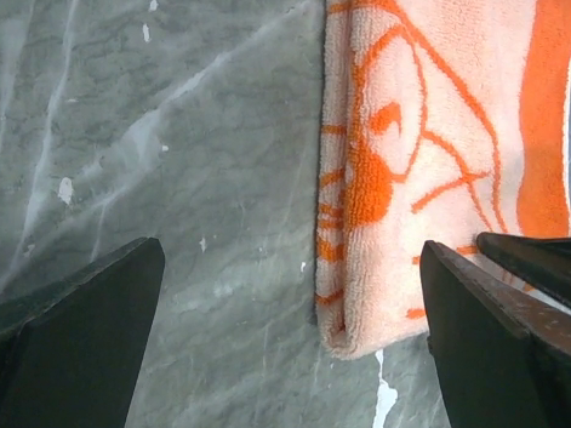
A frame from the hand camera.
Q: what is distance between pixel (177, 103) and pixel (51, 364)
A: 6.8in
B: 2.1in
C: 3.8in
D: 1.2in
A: C
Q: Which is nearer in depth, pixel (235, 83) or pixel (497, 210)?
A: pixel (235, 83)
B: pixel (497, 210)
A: A
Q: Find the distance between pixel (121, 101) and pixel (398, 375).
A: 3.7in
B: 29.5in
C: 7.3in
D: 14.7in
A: C
